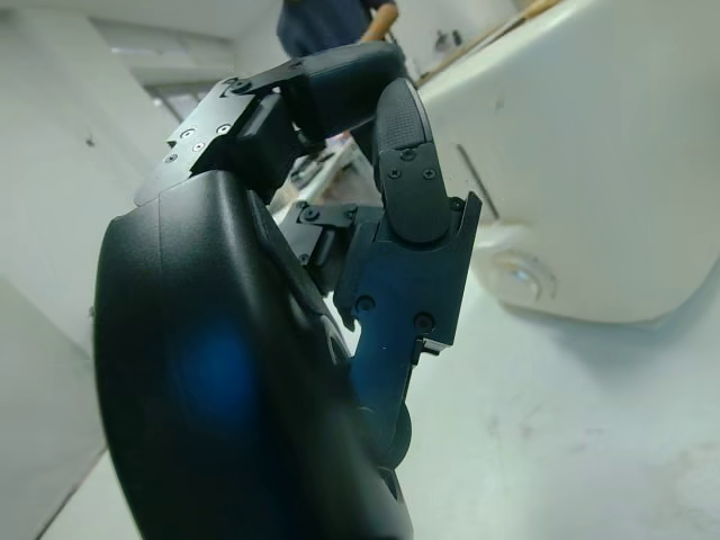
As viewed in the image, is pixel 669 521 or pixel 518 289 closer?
pixel 669 521

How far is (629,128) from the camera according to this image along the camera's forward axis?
132 millimetres

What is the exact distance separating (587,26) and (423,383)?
218 millimetres

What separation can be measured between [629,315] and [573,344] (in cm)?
3.6

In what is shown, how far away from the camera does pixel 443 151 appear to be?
0.596 feet

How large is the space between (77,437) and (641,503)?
1684 millimetres

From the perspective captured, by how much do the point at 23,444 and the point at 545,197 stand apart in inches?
64.12

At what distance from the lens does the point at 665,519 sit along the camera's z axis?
4.78 inches

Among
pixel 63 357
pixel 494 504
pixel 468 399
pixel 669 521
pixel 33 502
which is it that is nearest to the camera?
pixel 669 521

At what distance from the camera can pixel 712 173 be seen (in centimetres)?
15.3

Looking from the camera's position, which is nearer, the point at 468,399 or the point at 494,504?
the point at 494,504

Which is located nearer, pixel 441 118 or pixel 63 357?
pixel 441 118

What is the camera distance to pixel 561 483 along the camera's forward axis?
0.500ft

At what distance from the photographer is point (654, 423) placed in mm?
148

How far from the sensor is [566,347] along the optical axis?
0.661ft

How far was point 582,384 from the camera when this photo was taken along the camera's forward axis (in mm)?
180

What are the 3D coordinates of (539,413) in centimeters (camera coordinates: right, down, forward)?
(10.3, 8.3, 18.2)

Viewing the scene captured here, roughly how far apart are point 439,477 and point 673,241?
0.17 metres

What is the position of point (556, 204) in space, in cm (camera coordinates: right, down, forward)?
(9.7, -2.7, 15.9)

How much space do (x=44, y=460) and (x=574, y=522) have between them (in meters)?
1.60

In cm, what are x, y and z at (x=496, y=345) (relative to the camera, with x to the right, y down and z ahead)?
(10.1, 5.9, 23.2)

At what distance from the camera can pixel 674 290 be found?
0.540ft

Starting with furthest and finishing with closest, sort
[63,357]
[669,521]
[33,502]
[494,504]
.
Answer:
[63,357] → [33,502] → [494,504] → [669,521]
